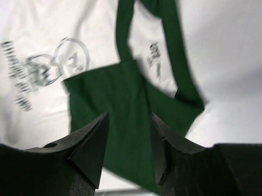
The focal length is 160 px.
Which direction and how far sideways to align the fingertips with the green cloth @ (x=123, y=110) (millimeters)?
Answer: left by 14 mm
What is the projected distance from the fingertips to the green cloth @ (x=123, y=110) along the approach direction (millimeters)?
Answer: 77 mm
